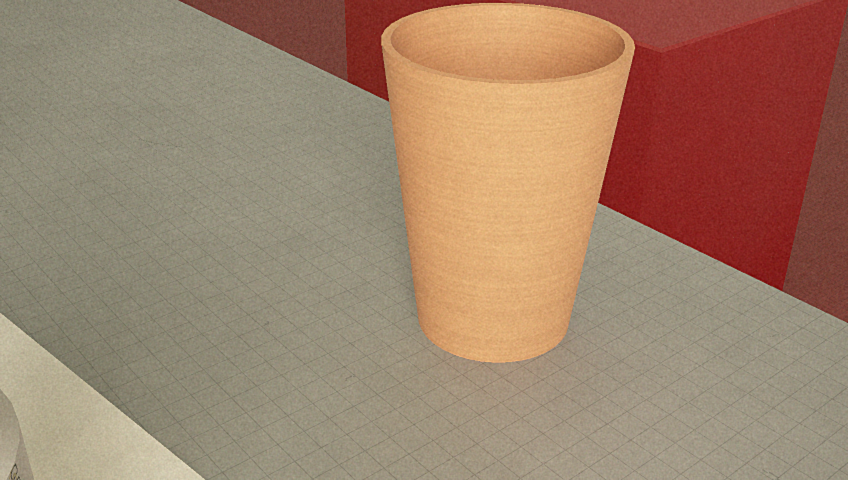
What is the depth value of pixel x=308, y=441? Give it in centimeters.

Roughly 30.1cm

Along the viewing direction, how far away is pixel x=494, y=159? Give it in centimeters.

Roughly 28.8cm

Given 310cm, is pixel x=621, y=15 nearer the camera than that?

Yep

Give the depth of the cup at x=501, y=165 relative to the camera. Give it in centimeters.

Roughly 28.9cm

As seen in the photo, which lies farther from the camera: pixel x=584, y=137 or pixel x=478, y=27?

Pixel x=478, y=27

